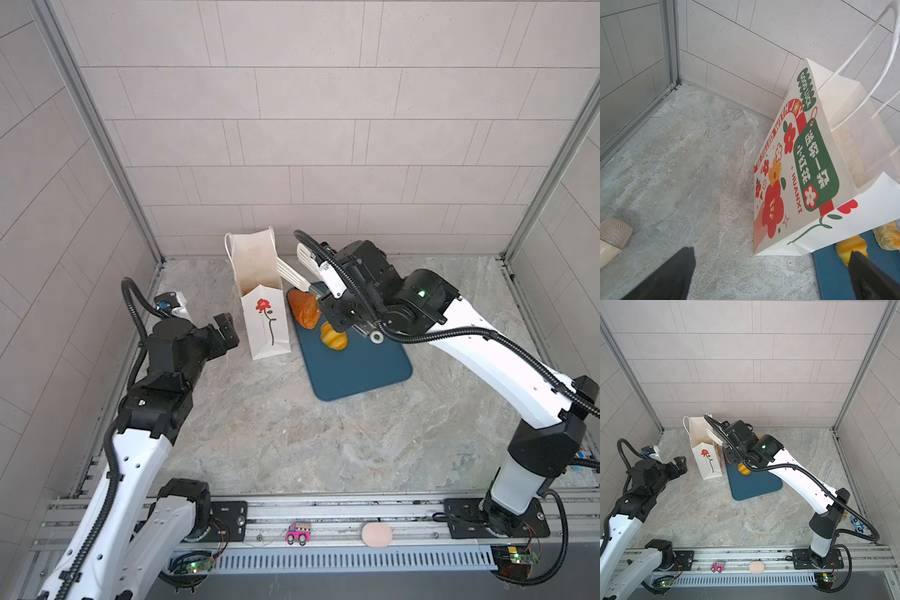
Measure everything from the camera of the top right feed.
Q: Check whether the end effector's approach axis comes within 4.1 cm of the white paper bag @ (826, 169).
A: No
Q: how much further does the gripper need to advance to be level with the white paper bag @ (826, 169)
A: 7.6 cm
